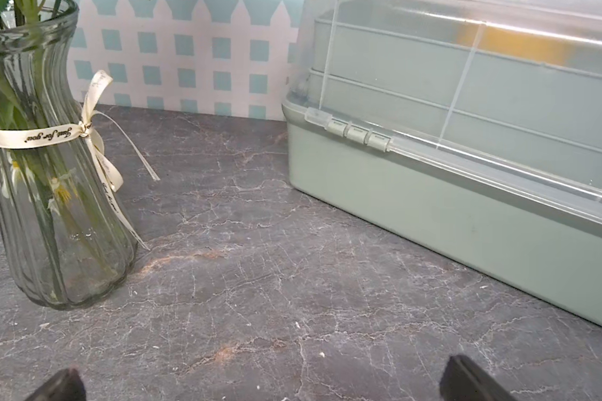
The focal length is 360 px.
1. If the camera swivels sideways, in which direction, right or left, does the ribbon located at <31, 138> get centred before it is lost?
left
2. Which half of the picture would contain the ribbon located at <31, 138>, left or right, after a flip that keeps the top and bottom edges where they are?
right
